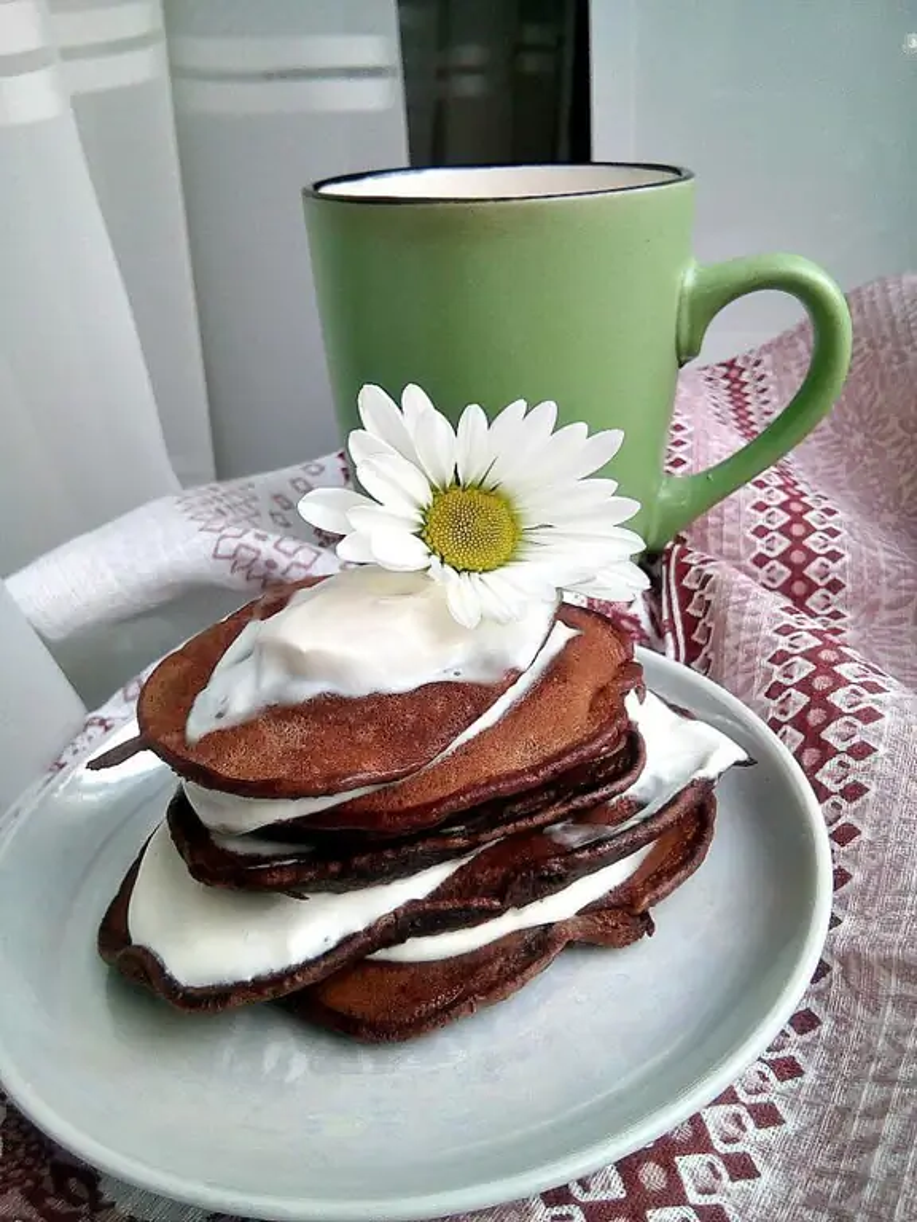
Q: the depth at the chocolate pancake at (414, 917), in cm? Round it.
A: 29
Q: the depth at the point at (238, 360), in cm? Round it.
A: 53
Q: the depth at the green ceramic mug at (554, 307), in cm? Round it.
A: 37
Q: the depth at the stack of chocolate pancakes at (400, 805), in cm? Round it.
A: 28
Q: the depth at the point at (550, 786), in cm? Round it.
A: 30
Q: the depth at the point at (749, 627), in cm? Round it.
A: 41
